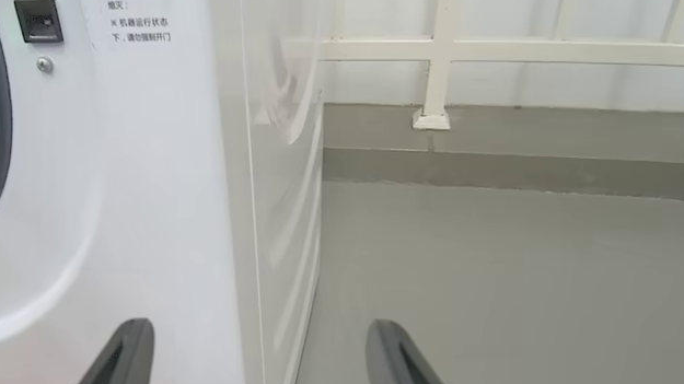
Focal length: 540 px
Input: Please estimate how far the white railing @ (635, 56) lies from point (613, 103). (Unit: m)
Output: roughly 0.180 metres
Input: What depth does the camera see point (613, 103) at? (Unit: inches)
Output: roughly 49.3 inches
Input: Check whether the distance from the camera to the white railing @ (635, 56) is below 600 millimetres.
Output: nope
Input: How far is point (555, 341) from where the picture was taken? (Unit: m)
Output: roughly 0.735 metres
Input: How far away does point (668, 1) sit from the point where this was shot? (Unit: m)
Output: roughly 1.092 metres
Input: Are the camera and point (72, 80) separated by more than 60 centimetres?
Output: nope
